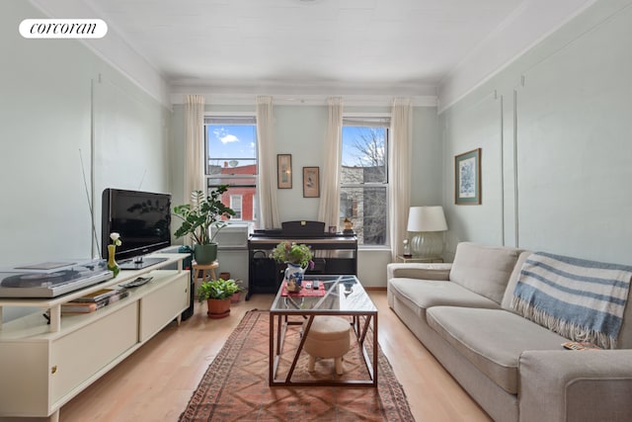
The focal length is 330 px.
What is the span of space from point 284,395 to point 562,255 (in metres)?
2.24

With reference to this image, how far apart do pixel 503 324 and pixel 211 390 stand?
6.36ft

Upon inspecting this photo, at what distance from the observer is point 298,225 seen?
4520 millimetres

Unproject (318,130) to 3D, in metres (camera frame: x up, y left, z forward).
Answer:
(1.17, -0.04, 4.75)

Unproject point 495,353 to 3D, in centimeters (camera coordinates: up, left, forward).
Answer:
(-75, -95, 172)

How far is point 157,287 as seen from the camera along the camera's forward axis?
280 cm

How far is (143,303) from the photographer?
2549mm

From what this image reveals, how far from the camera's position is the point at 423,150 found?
4.81 m

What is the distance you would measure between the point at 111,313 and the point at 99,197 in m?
1.27

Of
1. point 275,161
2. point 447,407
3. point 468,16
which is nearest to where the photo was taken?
point 447,407

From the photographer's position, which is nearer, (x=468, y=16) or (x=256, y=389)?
(x=256, y=389)

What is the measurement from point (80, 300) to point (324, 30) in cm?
308

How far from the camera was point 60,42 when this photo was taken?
2.51m

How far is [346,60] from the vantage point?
3.92m

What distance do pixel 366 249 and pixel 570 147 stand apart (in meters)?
2.89

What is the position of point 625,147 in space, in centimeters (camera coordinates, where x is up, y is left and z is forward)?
(38, -188, 197)

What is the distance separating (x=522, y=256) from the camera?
265 centimetres

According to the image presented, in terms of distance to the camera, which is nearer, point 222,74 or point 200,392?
point 200,392

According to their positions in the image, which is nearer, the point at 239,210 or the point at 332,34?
the point at 332,34

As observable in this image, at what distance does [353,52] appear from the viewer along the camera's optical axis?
146 inches

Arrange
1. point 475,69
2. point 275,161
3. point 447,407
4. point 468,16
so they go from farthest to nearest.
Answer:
1. point 275,161
2. point 475,69
3. point 468,16
4. point 447,407

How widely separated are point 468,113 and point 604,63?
1.83 meters

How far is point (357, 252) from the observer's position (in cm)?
474
